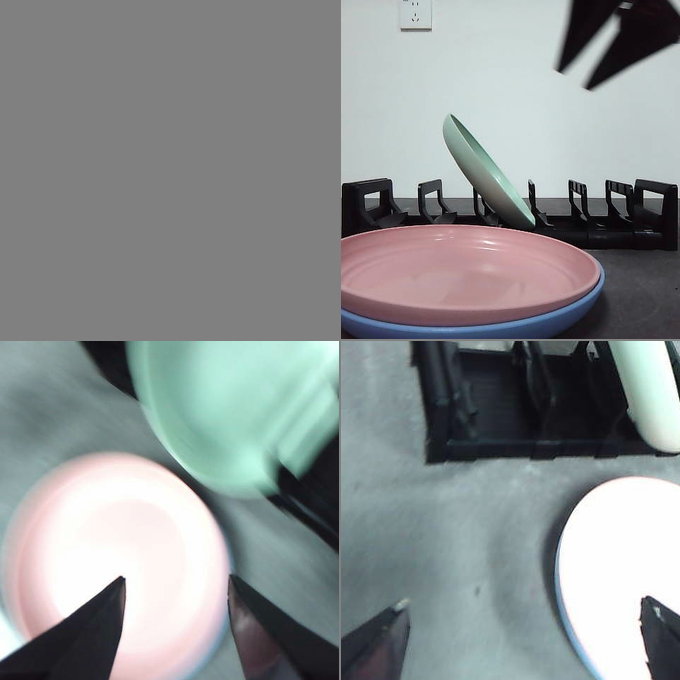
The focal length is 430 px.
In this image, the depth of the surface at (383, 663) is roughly 105 millimeters.
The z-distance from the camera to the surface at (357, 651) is 94 millimeters.
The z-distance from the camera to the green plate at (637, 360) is 288 millimeters.
